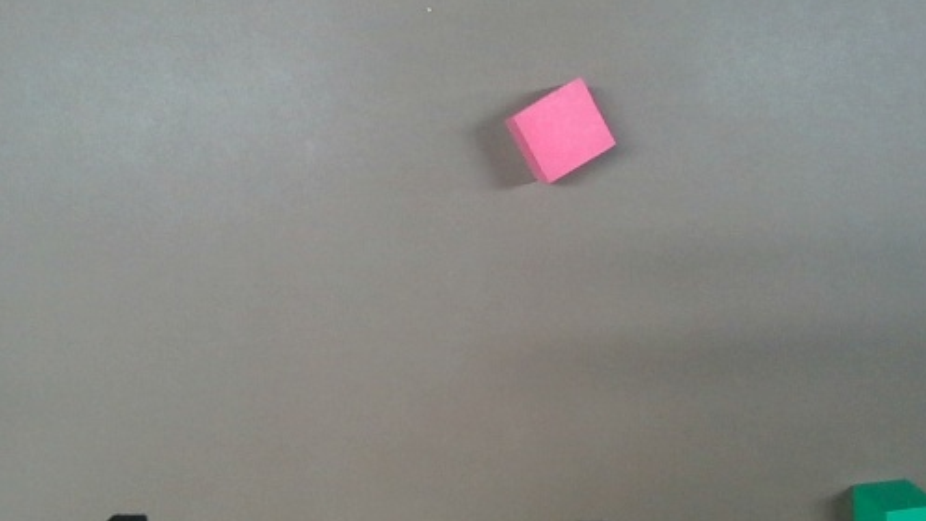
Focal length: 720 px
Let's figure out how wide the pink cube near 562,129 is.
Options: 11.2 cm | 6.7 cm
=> 6.7 cm
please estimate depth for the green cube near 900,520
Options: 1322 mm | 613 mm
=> 613 mm
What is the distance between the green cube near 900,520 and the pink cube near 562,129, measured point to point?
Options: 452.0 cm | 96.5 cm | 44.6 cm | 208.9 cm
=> 44.6 cm
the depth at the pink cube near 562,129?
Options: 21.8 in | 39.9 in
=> 21.8 in
